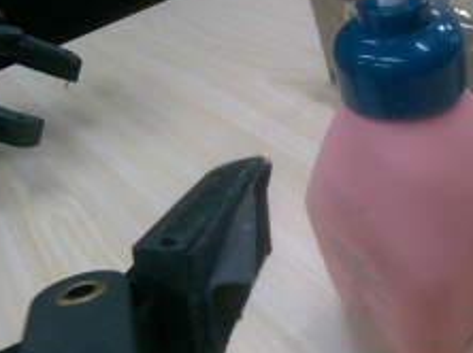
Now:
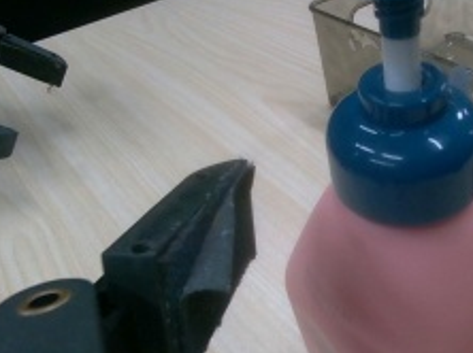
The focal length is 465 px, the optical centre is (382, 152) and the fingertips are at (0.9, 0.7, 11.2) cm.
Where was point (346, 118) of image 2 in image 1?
[348, 37]
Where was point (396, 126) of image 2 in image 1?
[390, 36]
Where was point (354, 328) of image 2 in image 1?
[369, 217]
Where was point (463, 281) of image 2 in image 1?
[457, 170]
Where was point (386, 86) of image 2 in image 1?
[379, 3]
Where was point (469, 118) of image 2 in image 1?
[451, 30]
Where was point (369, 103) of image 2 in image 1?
[366, 18]
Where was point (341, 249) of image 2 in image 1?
[352, 151]
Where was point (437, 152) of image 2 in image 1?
[424, 53]
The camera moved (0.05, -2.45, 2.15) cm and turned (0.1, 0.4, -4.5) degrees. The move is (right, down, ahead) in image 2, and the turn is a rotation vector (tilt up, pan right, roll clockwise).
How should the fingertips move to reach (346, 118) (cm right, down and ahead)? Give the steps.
Match in image 1: (348, 37)
Lens distortion: small
Without the rotation = (348, 37) rotated by (-0.1, -0.4, 4.5) degrees = (354, 35)
Shift in y = 35 - 118 = -83 px
Pixels from centre = 35 - 152 = -117 px
Depth = (focal length * move down - pixels from centre * move ahead) / shift = (465 * (-2.45) - (-117) * 2.15) / (-83) = (-1139.25 - (-251.55)) / (-83) = -887.7 / (-83) = 10.7 cm
Right of the camera = (x - centre x) * depth / focal length = (346 - 382) * 10.7 / 465 = -0.8 cm
Down from the camera = (y - centre y) * depth / focal length = (118 - 152) * 10.7 / 465 = -0.8 cm
Offset = (right, down, depth) - fingertips = (-0.8, -0.8, 10.7) - (0.9, 0.7, 11.2) = (-1.7, -1.5, -0.5) cm
Between the fingers? maybe
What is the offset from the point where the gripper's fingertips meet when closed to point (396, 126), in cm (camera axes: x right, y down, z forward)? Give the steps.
Match in image 1: (390, 36)
Lens distortion: small
Without the rotation = (390, 36) rotated by (-0.1, -0.4, 4.5) degrees = (396, 38)
Shift in y = 38 - 126 = -88 px
Pixels from centre = 38 - 152 = -114 px
Depth = (focal length * move down - pixels from centre * move ahead) / shift = (465 * (-2.45) - (-114) * 2.15) / (-88) = (-1139.25 - (-245.1)) / (-88) = -894.15 / (-88) = 10.2 cm
Right of the camera = (x - centre x) * depth / focal length = (396 - 382) * 10.2 / 465 = 0.3 cm
Down from the camera = (y - centre y) * depth / focal length = (126 - 152) * 10.2 / 465 = -0.6 cm
Offset = (right, down, depth) - fingertips = (0.3, -0.6, 10.2) - (0.9, 0.7, 11.2) = (-0.6, -1.3, -1.0) cm
Between the fingers? maybe
